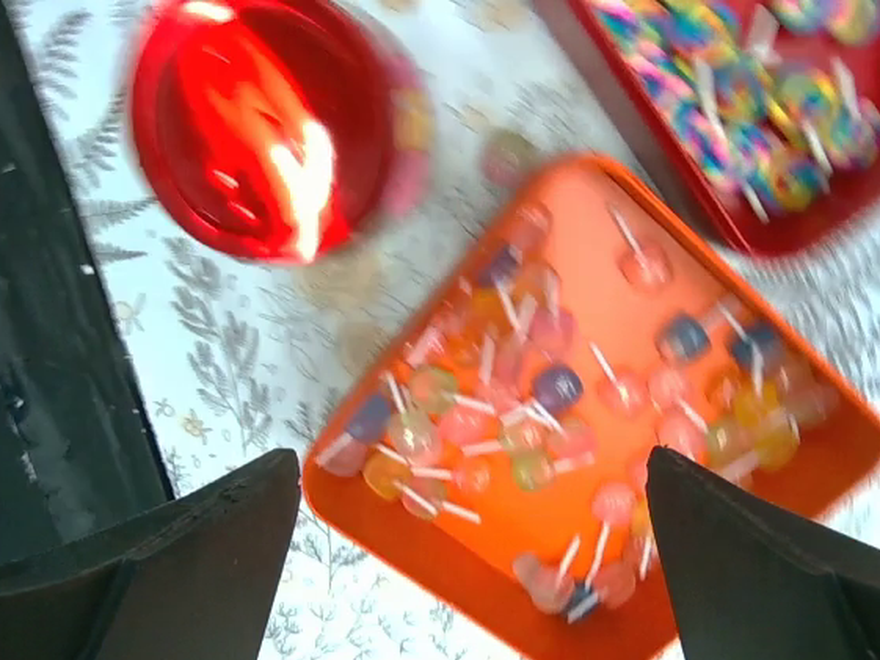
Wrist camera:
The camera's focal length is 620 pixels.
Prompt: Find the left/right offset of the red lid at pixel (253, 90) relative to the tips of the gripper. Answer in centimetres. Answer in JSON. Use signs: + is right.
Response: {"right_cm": -5}

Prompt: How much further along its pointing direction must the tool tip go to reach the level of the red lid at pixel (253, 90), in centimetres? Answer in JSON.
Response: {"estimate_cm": 6}

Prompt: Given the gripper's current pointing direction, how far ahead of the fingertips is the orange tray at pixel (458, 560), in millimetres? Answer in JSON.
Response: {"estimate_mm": 50}

